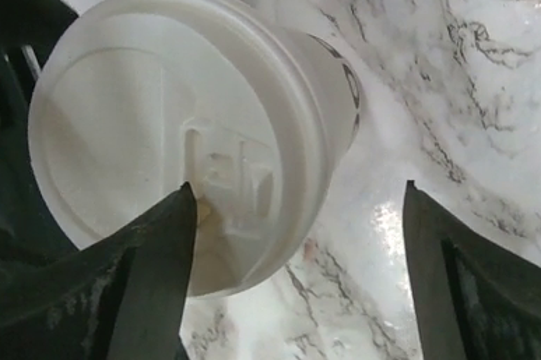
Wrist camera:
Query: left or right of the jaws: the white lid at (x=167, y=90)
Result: Left
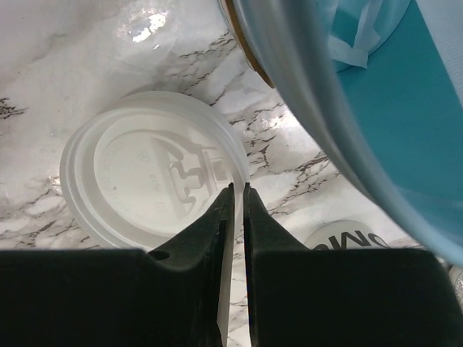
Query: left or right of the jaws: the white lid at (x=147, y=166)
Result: Left
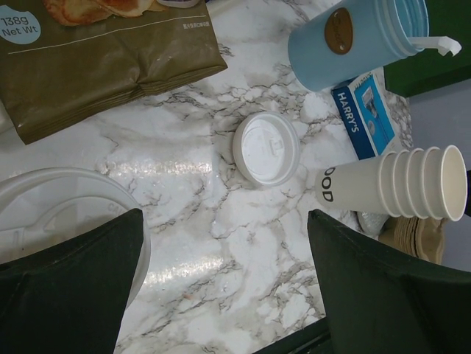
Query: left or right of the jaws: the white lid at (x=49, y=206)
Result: Left
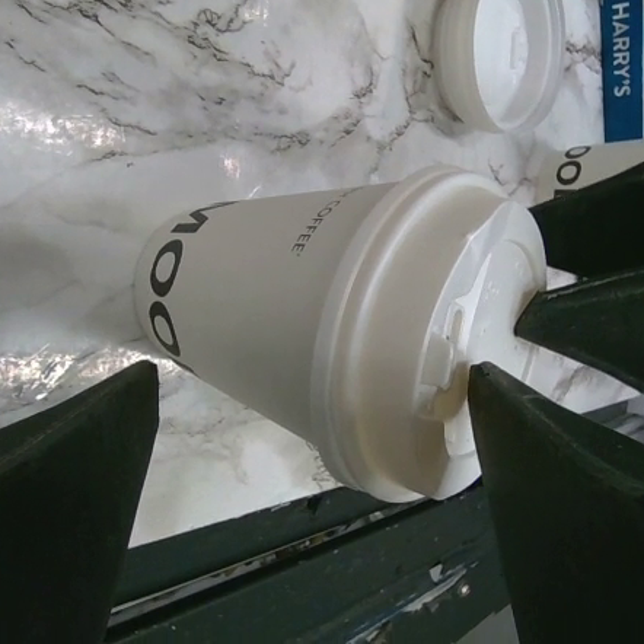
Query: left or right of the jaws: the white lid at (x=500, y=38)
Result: Right
